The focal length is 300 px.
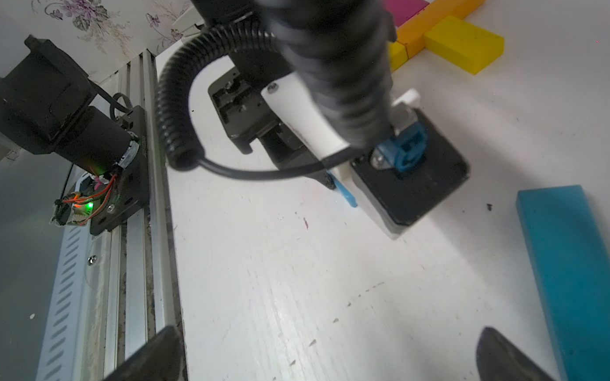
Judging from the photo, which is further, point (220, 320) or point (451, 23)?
point (451, 23)

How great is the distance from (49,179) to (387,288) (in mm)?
525

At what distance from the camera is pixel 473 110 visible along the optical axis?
21.4 centimetres

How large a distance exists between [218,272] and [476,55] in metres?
0.261

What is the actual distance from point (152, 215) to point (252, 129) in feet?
0.667

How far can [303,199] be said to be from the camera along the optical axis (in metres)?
0.242

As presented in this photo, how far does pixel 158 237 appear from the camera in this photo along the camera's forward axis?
296 millimetres

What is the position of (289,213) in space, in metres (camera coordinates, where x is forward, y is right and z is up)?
(0.242, -0.012, -0.017)

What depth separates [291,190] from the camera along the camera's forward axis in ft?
0.827

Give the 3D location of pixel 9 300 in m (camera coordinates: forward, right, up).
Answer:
(0.350, -0.323, -0.111)

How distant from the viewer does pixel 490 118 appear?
205 millimetres

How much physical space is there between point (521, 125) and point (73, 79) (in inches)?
16.34

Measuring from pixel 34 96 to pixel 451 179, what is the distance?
0.366 m

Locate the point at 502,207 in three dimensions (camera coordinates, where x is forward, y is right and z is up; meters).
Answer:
(0.174, 0.120, -0.009)

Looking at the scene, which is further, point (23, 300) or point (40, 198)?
point (40, 198)

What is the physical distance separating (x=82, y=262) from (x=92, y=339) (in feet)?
0.304

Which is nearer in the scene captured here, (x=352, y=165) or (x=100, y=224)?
(x=352, y=165)

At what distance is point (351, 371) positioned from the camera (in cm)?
16.9

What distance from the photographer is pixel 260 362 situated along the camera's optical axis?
0.195 meters

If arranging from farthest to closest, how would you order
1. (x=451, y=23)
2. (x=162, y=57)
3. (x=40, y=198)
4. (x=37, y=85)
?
1. (x=162, y=57)
2. (x=40, y=198)
3. (x=37, y=85)
4. (x=451, y=23)

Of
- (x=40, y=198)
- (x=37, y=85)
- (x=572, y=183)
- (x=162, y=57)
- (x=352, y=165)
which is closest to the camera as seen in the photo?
(x=352, y=165)

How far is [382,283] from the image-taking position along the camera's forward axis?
0.604 feet

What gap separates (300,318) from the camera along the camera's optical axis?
0.197 metres
